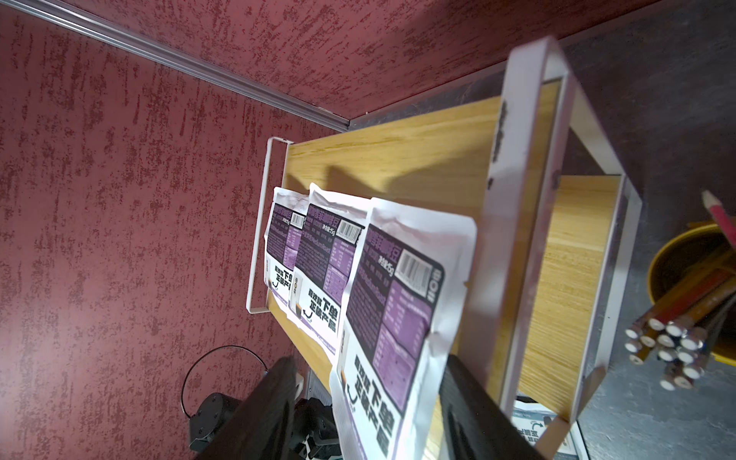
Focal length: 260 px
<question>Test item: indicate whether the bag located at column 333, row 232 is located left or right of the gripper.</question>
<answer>Relative to the end effector, the bag located at column 333, row 232 falls on the left.</answer>
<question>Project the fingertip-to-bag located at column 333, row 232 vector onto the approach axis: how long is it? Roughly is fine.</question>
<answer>The forward distance from the fingertips along the gripper's axis to the bag located at column 333, row 232 is 11 cm.</answer>
